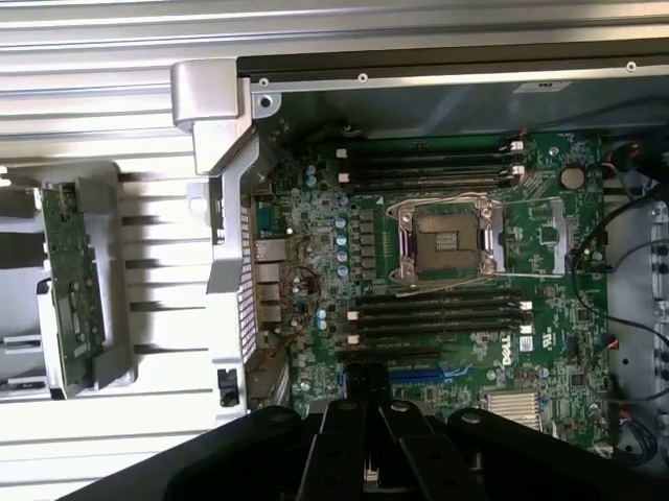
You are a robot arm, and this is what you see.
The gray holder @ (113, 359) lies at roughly 35.7 cm from the camera.
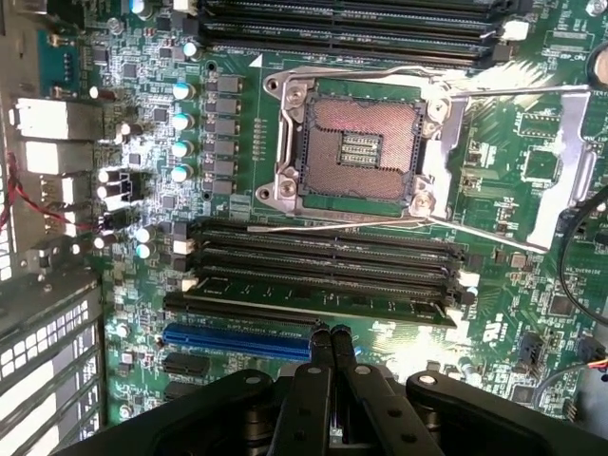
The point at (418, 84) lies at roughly 18.1 cm from the camera.
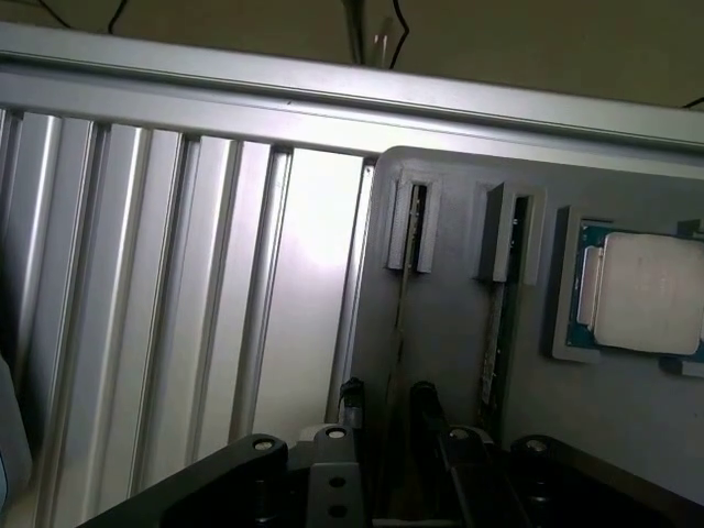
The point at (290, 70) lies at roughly 18.0 cm from the camera.
